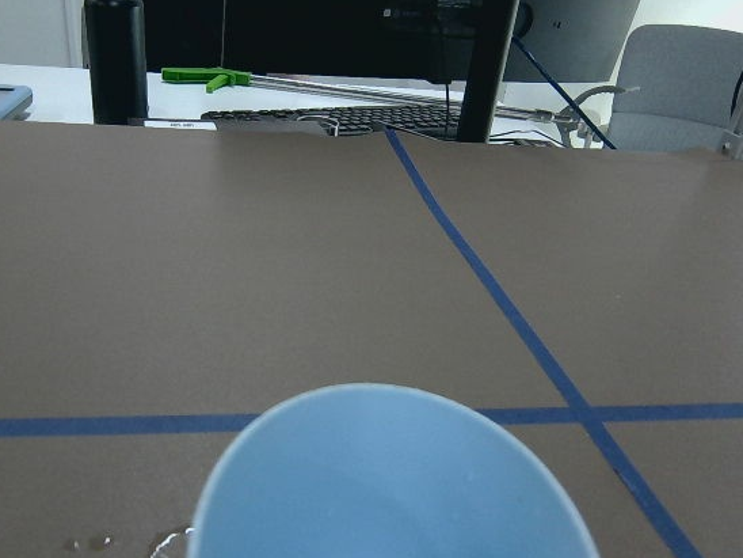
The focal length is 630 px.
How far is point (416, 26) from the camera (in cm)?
69.8
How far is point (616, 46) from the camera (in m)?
0.80
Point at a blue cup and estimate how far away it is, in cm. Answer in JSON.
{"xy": [361, 459], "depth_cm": 16.3}
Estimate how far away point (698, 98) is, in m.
1.67
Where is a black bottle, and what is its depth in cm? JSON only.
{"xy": [111, 6], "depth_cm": 73.3}
